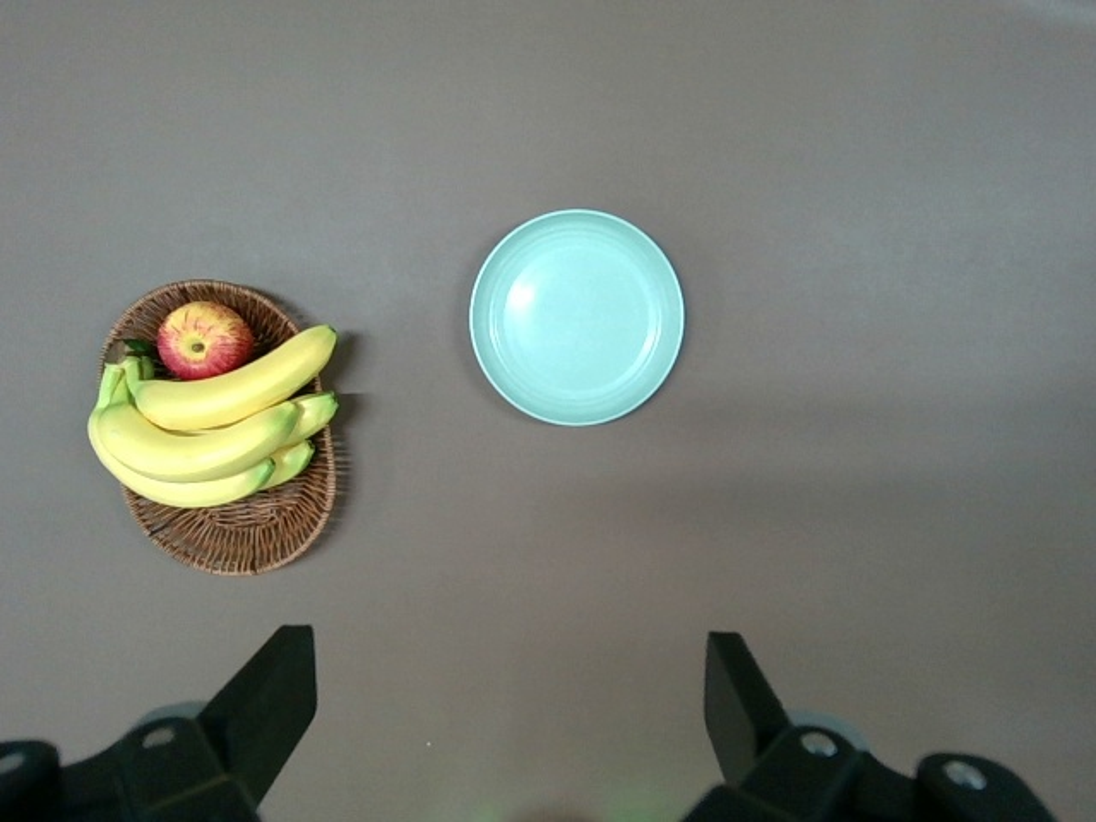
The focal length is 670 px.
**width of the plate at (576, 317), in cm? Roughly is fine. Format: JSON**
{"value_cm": 20}

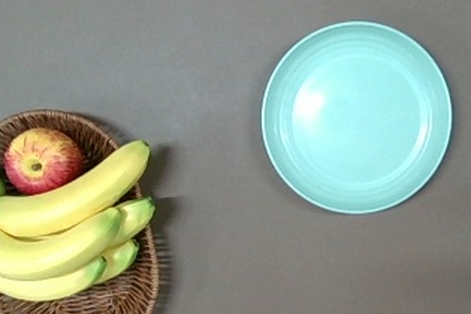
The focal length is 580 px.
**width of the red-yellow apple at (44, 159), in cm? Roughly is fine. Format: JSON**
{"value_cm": 7}

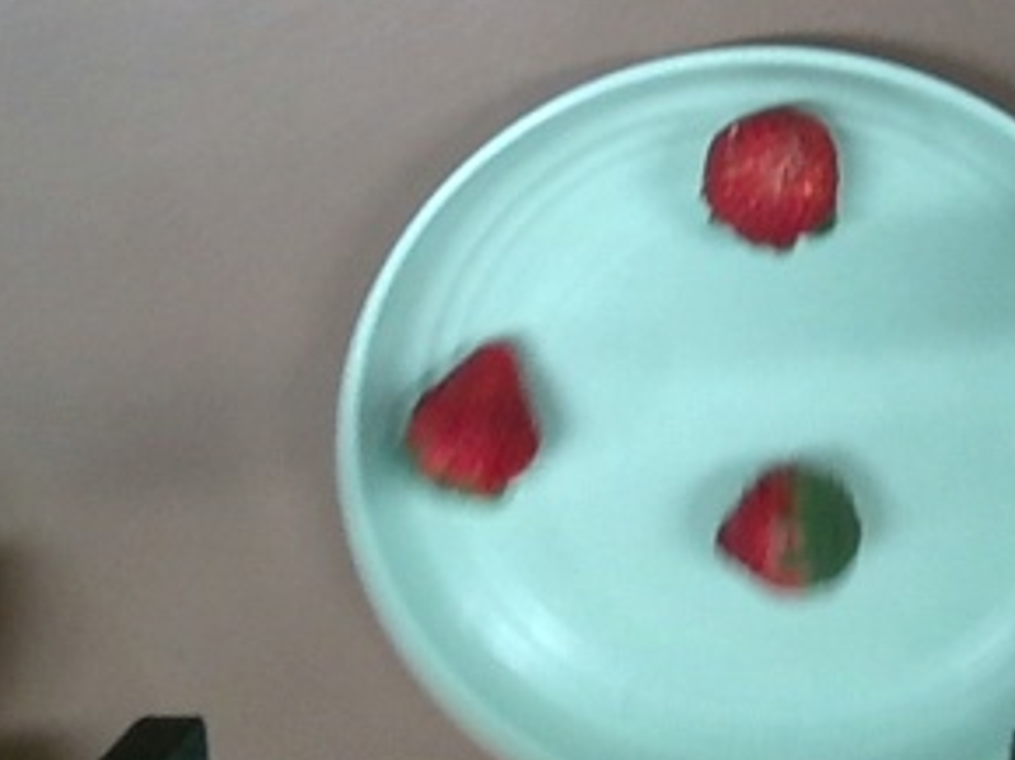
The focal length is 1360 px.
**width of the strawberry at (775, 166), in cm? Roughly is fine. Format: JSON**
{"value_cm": 3}

